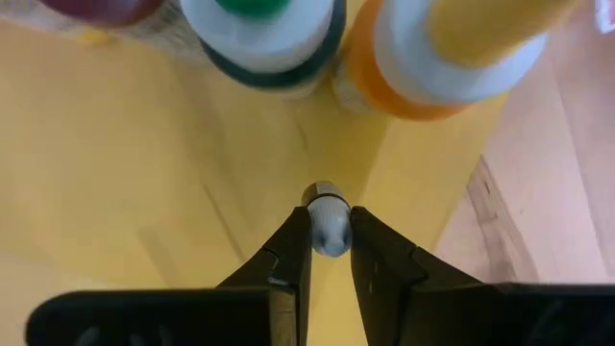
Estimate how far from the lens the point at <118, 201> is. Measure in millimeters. 159
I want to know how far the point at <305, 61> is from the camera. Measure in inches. 2.7
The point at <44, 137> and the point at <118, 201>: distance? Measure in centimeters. 4.7
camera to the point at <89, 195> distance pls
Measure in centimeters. 15.9
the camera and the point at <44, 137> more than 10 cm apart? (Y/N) Y.
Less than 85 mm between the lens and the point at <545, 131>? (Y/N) N.
